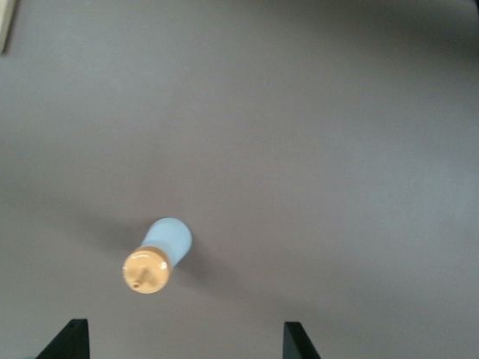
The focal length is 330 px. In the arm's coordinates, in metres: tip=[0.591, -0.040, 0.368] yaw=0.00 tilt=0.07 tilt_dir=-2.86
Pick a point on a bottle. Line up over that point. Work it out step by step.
Bottle: at (148, 266)
Going straight down, the gripper lands at: (217, 214)
Gap right in the picture ≈ -0.076 m
Gap up in the picture ≈ -0.040 m
Picture right, in the arm's axes = (cos(yaw), sin(yaw)) = (cos(0.00), sin(0.00)) = (1.000, 0.000)
Picture up, in the arm's axes = (-sin(yaw), cos(yaw)) = (0.000, 1.000)
Move = gap right × picture right + gap up × picture up = -0.076 × (1.000, 0.000) + (-0.040) × (0.000, 1.000) = (-0.076, -0.040) m
New position = tip + move = (0.591, -0.040) + (-0.076, -0.040) = (0.515, -0.080) m
Length of the move = √((-0.076)² + (-0.040)²) = 0.086 m
Lined up already (within 0.02 m)? 0.086 ≥ 0.02, so no
